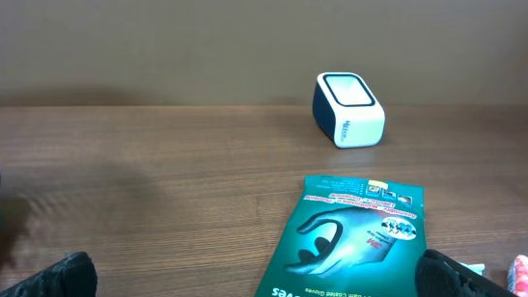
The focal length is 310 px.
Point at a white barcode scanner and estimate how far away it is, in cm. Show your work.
Location: (347, 110)
Edge pixels: (313, 110), (383, 110)
Size in the image = 383 − 313 = 70 px
Physical size ≈ 11.4 cm
Depth = focal length × physical size / size in the image = 310 × 11.4 / 70 = 50.5 cm
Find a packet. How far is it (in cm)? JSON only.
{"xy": [337, 285], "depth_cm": 25.6}
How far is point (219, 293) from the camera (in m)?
0.27
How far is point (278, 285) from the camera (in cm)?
26.1
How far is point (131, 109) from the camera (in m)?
0.56
